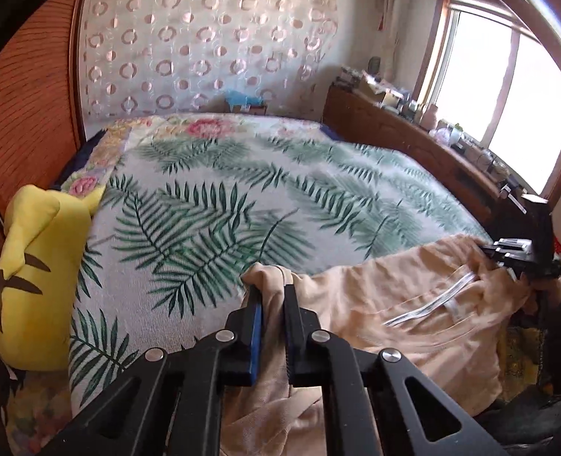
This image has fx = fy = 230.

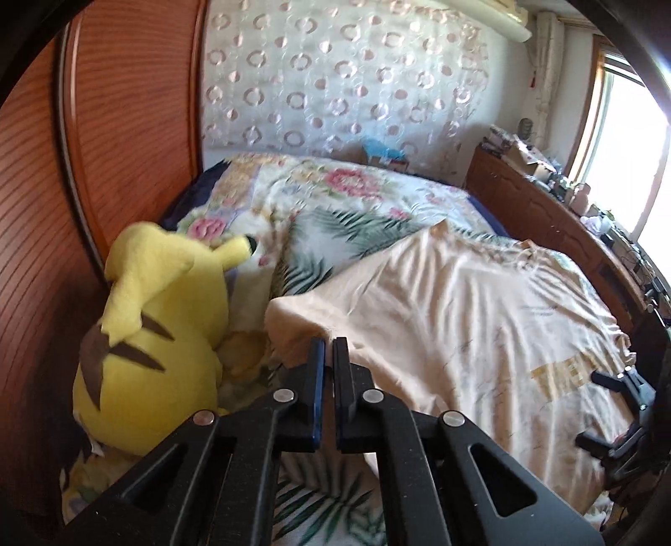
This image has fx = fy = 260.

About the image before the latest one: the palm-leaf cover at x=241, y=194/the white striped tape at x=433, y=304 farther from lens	the palm-leaf cover
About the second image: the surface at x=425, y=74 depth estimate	53.7 inches
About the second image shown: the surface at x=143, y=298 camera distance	11.1 inches
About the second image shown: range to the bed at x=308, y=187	40.1 inches
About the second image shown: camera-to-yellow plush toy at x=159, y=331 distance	11.5 inches
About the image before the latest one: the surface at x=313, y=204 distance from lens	10.8 inches
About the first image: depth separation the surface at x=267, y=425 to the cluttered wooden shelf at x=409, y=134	48.9 inches
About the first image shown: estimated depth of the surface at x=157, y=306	5.9 inches
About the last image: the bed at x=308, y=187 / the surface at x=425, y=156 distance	53.2 inches
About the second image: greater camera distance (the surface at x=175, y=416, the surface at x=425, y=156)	the surface at x=425, y=156
